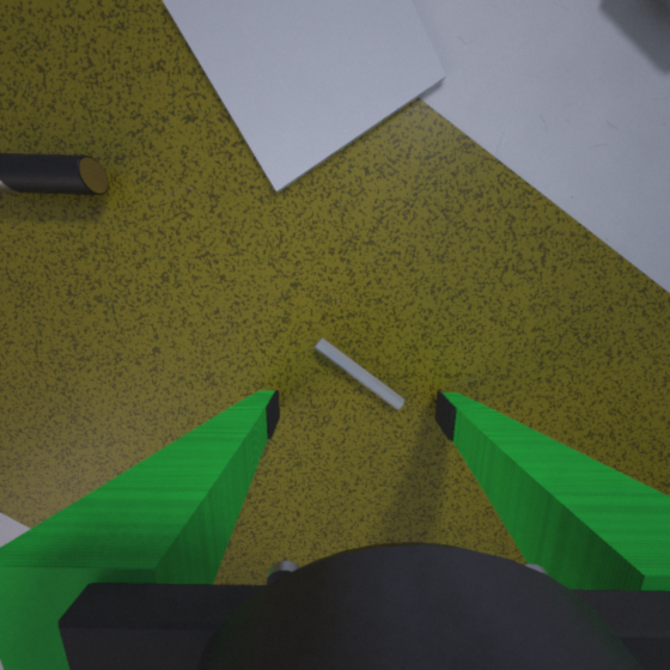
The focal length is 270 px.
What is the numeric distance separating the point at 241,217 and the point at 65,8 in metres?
0.102

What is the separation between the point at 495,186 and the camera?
0.384 ft

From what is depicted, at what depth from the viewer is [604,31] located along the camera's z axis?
106 mm

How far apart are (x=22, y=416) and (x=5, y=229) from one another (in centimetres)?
9.3

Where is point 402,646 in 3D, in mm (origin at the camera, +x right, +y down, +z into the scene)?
(6, 27, 23)

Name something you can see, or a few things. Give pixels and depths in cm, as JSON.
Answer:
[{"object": "battery", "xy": [52, 174], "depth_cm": 10.7}, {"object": "tile", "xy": [309, 71], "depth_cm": 10.9}]

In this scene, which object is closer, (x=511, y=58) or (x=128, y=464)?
(x=511, y=58)

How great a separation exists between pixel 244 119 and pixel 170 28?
4.4 centimetres

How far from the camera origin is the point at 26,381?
13.9 centimetres

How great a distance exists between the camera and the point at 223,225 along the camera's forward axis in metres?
0.123

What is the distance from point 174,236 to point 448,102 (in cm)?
13.0

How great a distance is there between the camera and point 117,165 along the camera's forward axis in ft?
0.390

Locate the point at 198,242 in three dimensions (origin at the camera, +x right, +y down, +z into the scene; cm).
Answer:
(-6.2, -4.2, 12.4)

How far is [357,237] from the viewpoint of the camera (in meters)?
0.122

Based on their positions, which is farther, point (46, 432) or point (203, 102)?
point (46, 432)

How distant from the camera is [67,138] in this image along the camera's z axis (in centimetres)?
11.7

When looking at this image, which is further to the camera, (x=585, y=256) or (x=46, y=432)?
(x=46, y=432)

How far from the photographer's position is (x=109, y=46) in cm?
11.1
